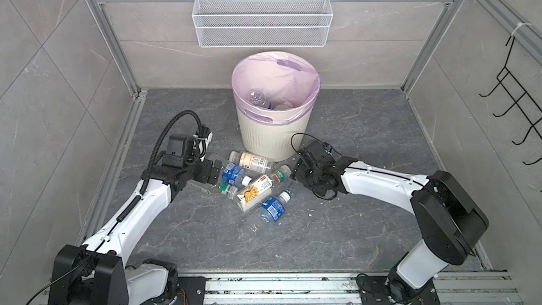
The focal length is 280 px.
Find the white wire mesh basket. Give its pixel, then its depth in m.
(290, 24), 0.898 m
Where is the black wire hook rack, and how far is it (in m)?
(508, 79), 0.773 m
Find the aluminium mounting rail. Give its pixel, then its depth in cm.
(481, 293), 76.6 cm
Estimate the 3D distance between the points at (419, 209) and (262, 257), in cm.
49.3
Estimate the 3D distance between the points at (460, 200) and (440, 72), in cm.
72.7
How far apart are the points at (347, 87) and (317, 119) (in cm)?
24.6
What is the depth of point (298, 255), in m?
0.81
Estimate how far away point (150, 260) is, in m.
0.68
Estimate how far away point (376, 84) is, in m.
1.25
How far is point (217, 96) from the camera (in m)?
1.20
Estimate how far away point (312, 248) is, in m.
0.82
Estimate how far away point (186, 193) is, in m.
0.94
